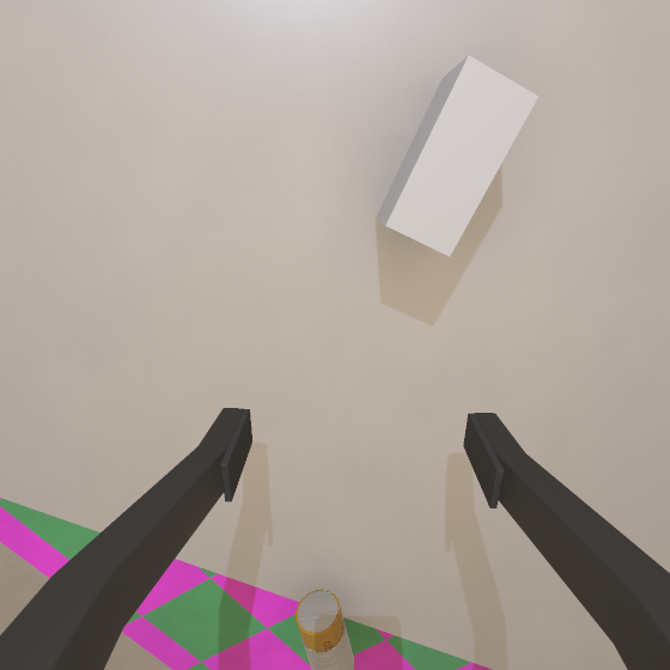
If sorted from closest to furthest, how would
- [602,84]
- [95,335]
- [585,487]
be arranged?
1. [602,84]
2. [95,335]
3. [585,487]

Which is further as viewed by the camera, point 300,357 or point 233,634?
point 233,634

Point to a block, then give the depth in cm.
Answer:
(455, 154), 13.2 cm

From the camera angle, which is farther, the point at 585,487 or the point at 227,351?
the point at 585,487

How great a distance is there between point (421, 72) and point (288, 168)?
0.060 meters

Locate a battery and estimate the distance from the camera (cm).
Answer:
(324, 632), 21.8 cm

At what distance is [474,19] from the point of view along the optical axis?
5.64 inches

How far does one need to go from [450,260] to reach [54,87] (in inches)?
6.52

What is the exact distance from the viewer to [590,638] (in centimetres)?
26.5

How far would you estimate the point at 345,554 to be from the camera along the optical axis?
0.762ft

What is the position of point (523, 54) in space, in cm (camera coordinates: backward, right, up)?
(-14.7, 6.9, 10.3)

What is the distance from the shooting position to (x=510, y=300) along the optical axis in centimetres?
18.1

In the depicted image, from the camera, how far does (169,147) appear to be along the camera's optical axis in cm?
15.5

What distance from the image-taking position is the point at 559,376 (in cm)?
19.5

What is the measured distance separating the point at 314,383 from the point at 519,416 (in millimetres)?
105

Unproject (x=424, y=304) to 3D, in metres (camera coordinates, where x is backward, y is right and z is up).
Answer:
(-0.180, 0.040, 0.014)

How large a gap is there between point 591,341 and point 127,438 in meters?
0.230

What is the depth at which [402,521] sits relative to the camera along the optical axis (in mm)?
225

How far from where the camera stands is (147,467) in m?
0.207
